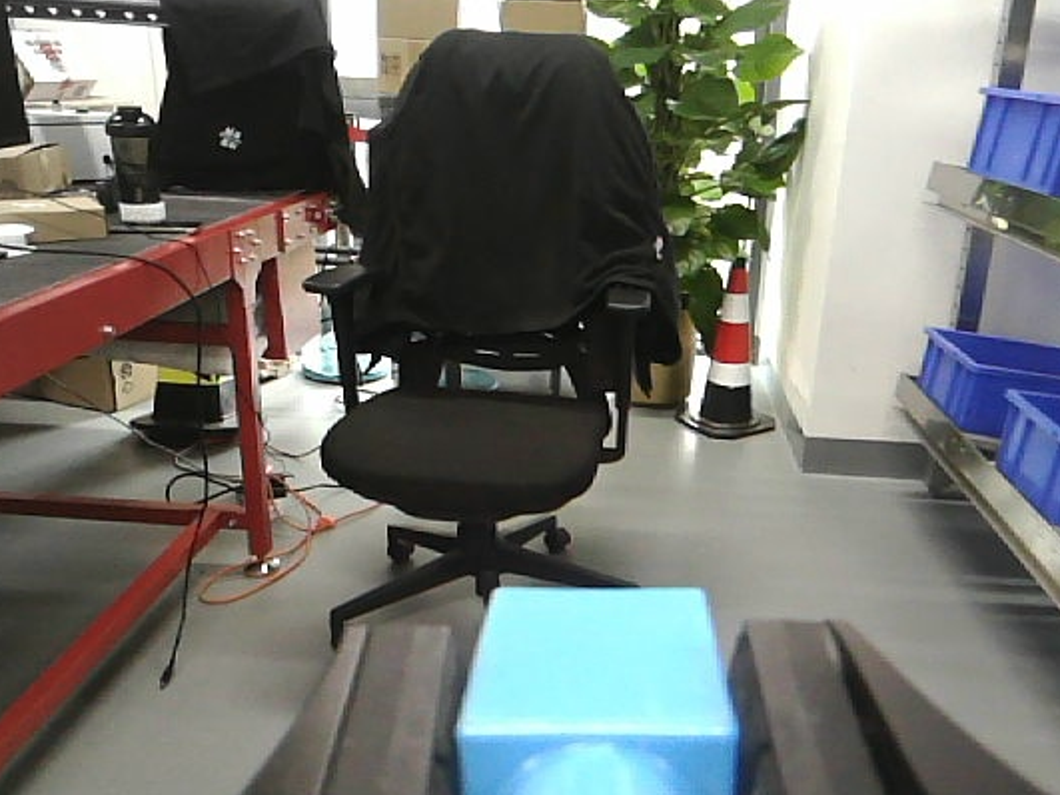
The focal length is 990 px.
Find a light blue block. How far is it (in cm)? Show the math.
Location: (597, 680)
Edges: (458, 763), (737, 763)
Apparent span = 737 - 458 = 279 px
Actual span ≈ 2.6 cm
Distance from the camera = focal length × actual span / apparent span = 990 × 2.6 / 279 = 9.2 cm
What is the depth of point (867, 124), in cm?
237.5
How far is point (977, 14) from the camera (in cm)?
225.7
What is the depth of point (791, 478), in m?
2.672
